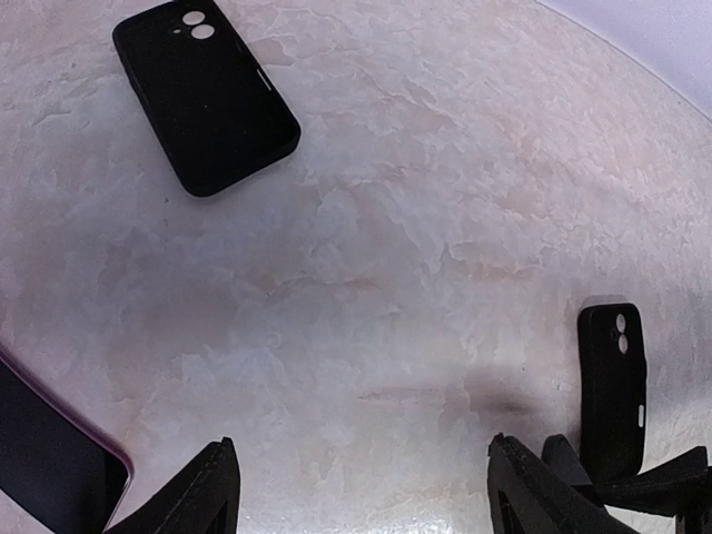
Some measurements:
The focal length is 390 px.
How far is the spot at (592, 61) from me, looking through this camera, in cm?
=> 35.2
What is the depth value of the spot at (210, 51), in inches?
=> 8.6
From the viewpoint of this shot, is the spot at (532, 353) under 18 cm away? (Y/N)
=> N
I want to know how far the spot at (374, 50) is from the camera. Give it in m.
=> 0.259
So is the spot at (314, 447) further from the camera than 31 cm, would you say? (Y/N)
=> N
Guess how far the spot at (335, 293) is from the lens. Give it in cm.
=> 21.5
